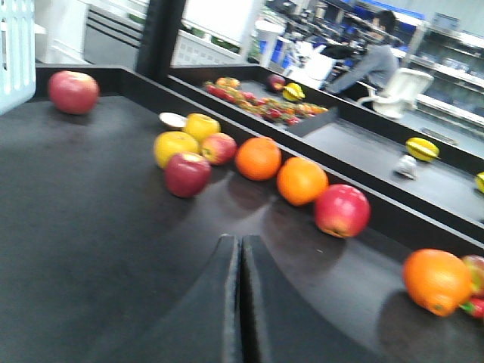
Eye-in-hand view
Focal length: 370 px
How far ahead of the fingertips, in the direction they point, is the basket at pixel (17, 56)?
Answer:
About 12.3 inches
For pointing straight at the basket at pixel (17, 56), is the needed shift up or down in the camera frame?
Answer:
Up
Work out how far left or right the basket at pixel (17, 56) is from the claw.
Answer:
Left: 9.1 inches
